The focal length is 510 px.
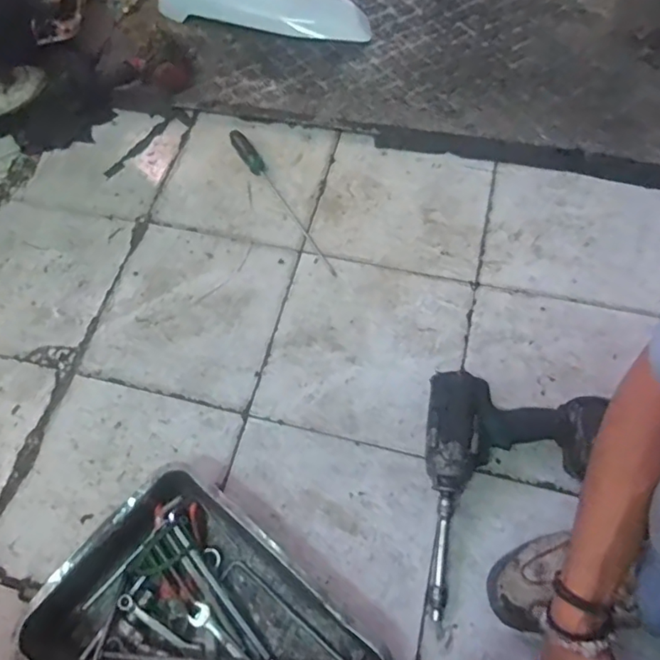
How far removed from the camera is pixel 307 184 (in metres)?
0.95

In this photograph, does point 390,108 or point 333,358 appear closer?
point 333,358

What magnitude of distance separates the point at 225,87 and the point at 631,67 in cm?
82.6

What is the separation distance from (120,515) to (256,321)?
1.130 ft

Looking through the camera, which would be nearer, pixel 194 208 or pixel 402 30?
pixel 194 208

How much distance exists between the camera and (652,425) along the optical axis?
0.42 m

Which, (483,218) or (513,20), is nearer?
(483,218)

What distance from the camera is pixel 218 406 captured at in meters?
0.77

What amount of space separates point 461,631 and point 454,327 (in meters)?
0.42

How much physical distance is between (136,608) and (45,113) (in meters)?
0.95

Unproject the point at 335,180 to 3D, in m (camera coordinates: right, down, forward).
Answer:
(0.010, -0.281, 0.953)

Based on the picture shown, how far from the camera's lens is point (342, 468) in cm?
72.5

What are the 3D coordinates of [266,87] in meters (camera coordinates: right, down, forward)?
(-0.133, -0.507, 1.060)

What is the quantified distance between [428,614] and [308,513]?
19.6cm

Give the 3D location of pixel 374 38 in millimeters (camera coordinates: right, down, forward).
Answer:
(98, -646, 1123)

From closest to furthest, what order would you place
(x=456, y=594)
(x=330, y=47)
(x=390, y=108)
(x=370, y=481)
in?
(x=456, y=594), (x=370, y=481), (x=390, y=108), (x=330, y=47)

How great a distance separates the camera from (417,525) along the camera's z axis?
68.4 centimetres

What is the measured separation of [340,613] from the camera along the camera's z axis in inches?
23.54

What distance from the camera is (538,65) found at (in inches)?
41.00

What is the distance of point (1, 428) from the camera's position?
0.78 meters

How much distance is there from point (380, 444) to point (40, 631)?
18.81 inches

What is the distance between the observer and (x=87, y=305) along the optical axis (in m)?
0.86

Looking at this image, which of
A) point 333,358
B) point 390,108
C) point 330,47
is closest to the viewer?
point 333,358
